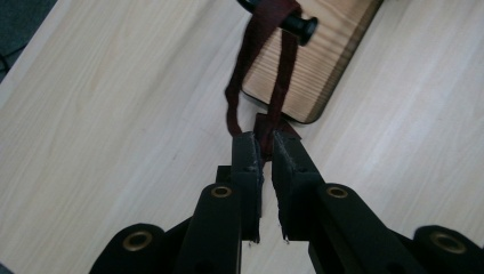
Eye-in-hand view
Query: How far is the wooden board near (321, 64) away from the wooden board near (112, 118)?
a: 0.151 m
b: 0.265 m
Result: b
